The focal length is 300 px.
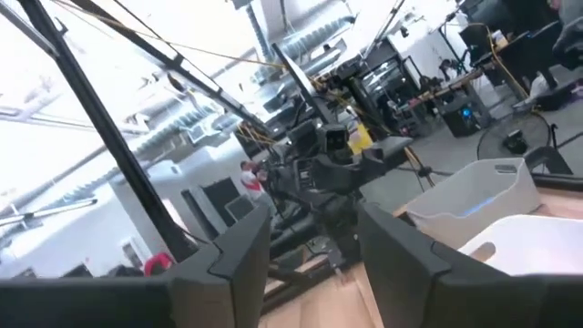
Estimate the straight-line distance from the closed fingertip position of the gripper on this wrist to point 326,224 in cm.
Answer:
61.8

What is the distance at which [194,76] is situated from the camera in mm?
2610

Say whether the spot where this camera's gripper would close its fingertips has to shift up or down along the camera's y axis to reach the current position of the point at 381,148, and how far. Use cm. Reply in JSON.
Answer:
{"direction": "up", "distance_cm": 5.1}

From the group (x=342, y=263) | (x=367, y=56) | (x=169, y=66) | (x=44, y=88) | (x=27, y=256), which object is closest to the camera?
(x=342, y=263)

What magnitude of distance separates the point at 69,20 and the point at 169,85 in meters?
1.489

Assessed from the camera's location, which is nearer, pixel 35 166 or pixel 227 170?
pixel 35 166

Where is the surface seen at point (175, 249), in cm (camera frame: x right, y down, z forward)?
(-27.9, 20.5, 72.3)

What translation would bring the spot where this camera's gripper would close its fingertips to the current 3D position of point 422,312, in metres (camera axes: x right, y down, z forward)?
(0.020, 0.015, -0.043)

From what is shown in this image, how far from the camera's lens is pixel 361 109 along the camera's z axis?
1420 millimetres

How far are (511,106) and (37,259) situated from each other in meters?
6.934

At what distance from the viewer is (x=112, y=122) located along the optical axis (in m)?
0.735

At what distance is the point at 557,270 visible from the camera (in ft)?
1.137

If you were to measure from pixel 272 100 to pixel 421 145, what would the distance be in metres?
2.840

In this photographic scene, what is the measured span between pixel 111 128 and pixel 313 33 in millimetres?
4152

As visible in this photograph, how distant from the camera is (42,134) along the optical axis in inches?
128.61

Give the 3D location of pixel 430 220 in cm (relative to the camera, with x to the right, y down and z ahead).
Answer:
(24.2, 9.3, 50.1)

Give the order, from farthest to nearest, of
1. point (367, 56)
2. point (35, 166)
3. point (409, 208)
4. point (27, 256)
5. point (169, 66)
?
point (367, 56), point (27, 256), point (35, 166), point (169, 66), point (409, 208)

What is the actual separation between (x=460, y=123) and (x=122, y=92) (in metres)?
4.992

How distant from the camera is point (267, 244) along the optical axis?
3.57 inches

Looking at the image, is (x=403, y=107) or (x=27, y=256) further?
(x=403, y=107)

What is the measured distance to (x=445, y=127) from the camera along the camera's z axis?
5.232 metres

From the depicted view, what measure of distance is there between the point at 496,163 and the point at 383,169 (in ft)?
0.826

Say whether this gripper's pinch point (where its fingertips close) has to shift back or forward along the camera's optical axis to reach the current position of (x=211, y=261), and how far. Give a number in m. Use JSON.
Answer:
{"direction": "back", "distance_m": 0.046}

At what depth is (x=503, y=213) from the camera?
0.487 m

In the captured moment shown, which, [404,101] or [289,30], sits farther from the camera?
[404,101]

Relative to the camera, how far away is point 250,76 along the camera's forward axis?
458.9 cm

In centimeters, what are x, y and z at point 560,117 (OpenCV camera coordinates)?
(305.3, -54.6, 327.7)
